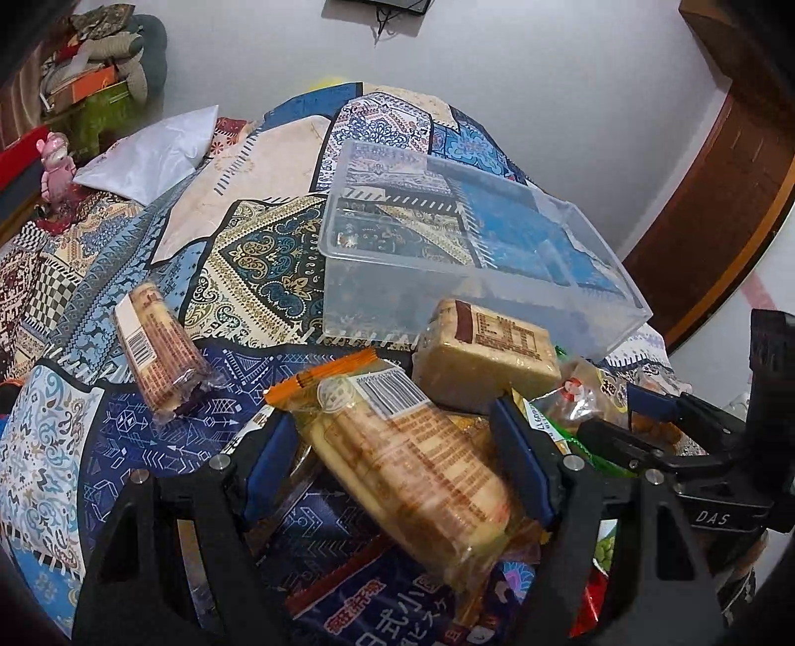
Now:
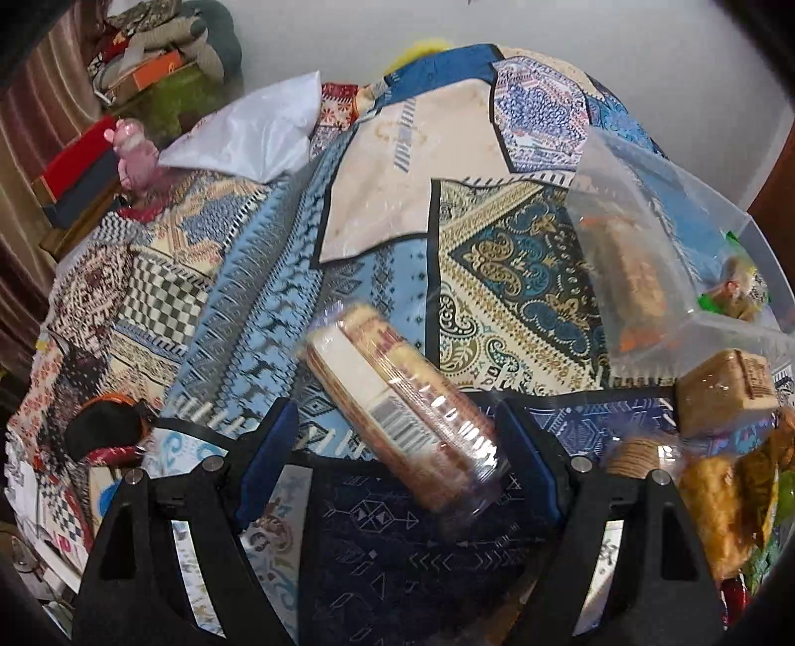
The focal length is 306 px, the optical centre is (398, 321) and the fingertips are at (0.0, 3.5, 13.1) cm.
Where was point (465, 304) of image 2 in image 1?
[215, 283]
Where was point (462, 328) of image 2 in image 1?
[205, 298]
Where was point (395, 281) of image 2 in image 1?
[180, 271]
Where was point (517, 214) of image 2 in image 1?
[289, 221]
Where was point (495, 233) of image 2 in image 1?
[261, 236]
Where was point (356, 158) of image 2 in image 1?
[194, 185]
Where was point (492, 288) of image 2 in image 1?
[241, 273]
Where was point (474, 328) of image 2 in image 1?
[215, 298]
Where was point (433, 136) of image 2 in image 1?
[261, 165]
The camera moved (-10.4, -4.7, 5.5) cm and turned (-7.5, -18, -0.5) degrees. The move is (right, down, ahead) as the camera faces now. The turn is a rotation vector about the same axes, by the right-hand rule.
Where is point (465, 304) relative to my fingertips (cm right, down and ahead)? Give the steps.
Same point in image 1: (215, 283)
Lens distortion: too large to triangulate
Depth by eye ≈ 16.3 cm
Right of the camera = (x − centre x) × depth / focal length = (465 − 398) × 16.3 / 306 = 3.6 cm
Down from the camera = (y − centre y) × depth / focal length = (304 − 321) × 16.3 / 306 = -0.9 cm
Offset = (right, down, depth) − fingertips = (3.6, -0.9, 16.3) − (0.0, 3.5, 13.1) = (3.6, -4.4, 3.2) cm
Between the fingers? no
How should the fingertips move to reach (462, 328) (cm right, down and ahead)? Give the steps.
Same point in image 1: (205, 298)
Lens distortion: too large to triangulate
Depth by eye ≈ 15.4 cm
Right of the camera = (x − centre x) × depth / focal length = (462 − 398) × 15.4 / 306 = 3.2 cm
Down from the camera = (y − centre y) × depth / focal length = (328 − 321) × 15.4 / 306 = 0.4 cm
Offset = (right, down, depth) − fingertips = (3.2, 0.4, 15.4) − (0.0, 3.5, 13.1) = (3.2, -3.1, 2.3) cm
Between the fingers? no
